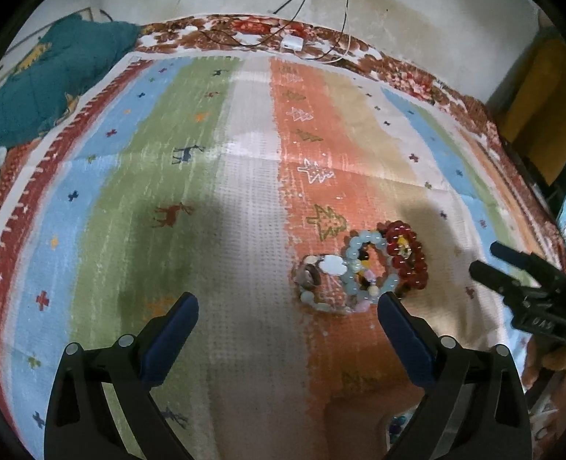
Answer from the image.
The spot at pixel column 405, row 255 is more remote from the camera than the spot at pixel column 337, row 368 by 69 millimetres.
Of the two, the spot at pixel column 157, row 226 and the spot at pixel column 322, row 216, the one nearest the camera is the spot at pixel column 157, row 226.
The distance between the lens and the spot at pixel column 129, row 161 is 197 millimetres.
The spot at pixel column 130, row 108 appears at a camera distance of 251 millimetres.
The picture puts the spot at pixel column 364, row 234 at a depth of 197 millimetres.
The direct distance between the spot at pixel column 337, row 368 and the spot at pixel column 130, row 108 works out to 413 millimetres.
